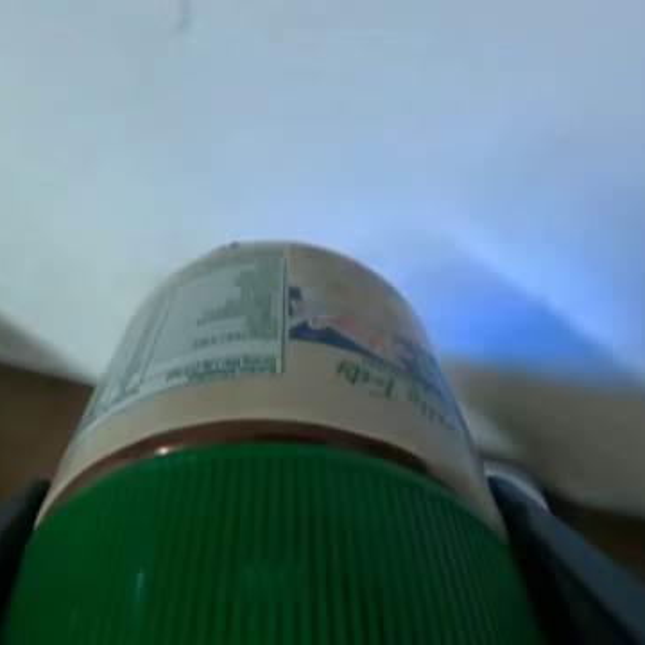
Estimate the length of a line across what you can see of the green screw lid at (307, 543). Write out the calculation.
True size ≈ 5.9 cm
Edges: (29, 543), (504, 543)
Size in the image = 504 − 29 = 475 px
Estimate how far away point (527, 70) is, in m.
0.172
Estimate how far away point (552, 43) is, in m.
0.163
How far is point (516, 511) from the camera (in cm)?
7.8
